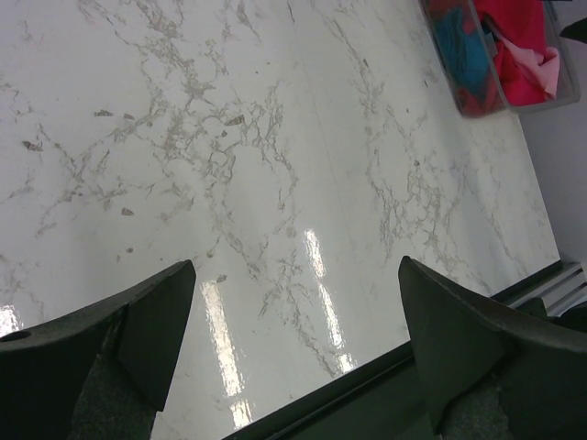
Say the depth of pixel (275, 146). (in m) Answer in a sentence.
Pixel (275, 146) lies at roughly 0.406m from the camera.

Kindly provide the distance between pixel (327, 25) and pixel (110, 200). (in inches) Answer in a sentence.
The segment joining pixel (327, 25) and pixel (110, 200) has a length of 14.5in.

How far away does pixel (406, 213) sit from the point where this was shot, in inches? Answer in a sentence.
The distance between the lens and pixel (406, 213) is 19.6in.

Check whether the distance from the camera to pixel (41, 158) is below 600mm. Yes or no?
Yes

